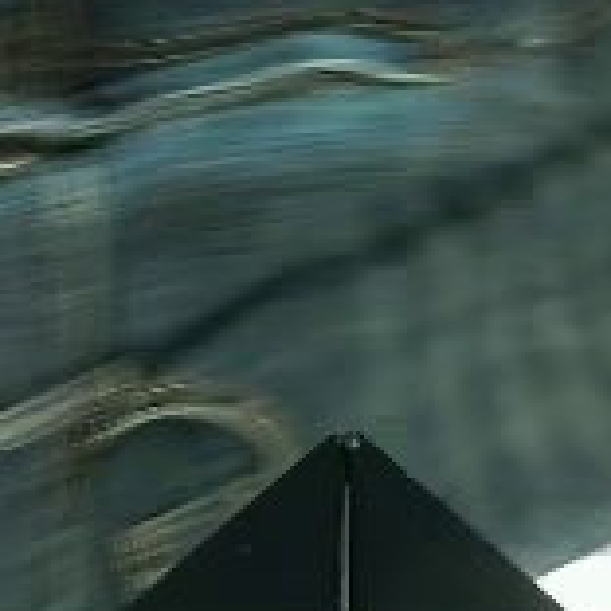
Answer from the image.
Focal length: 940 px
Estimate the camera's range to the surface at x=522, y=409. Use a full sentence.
The distance from the camera to the surface at x=522, y=409 is 0.307 m.

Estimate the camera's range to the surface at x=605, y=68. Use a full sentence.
The distance from the camera to the surface at x=605, y=68 is 0.311 m.

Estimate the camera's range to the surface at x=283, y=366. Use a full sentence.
The distance from the camera to the surface at x=283, y=366 is 0.288 m.

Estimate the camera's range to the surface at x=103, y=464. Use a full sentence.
The distance from the camera to the surface at x=103, y=464 is 0.272 m.

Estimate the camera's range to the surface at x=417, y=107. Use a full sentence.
The distance from the camera to the surface at x=417, y=107 is 0.298 m.

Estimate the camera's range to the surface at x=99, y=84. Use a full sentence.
The distance from the camera to the surface at x=99, y=84 is 0.273 m.

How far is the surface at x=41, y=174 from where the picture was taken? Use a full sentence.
Along the camera's viewing axis, the surface at x=41, y=174 is 0.266 m out.

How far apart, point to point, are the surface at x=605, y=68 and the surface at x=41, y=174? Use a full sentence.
The segment joining the surface at x=605, y=68 and the surface at x=41, y=174 has a length of 0.185 m.

